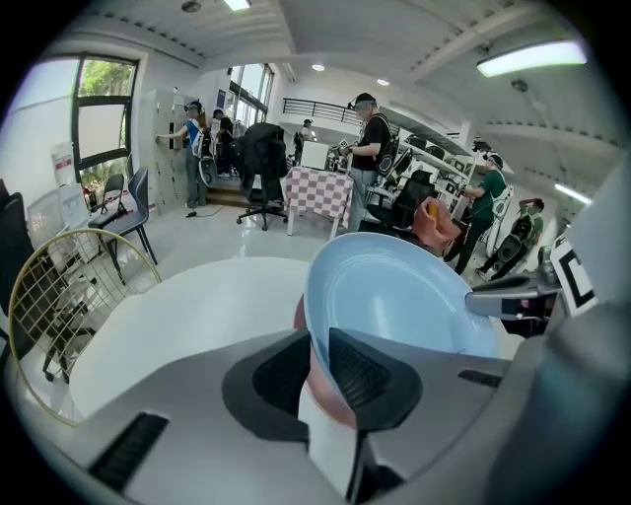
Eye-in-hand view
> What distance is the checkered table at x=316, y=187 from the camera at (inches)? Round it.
55 inches
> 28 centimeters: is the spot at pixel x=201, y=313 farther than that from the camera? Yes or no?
no
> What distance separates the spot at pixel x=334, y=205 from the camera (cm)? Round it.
148 centimeters
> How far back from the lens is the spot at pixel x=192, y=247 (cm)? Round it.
123 centimeters
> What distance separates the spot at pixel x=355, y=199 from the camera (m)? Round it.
1.57 meters
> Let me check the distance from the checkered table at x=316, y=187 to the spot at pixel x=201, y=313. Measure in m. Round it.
1.45 meters
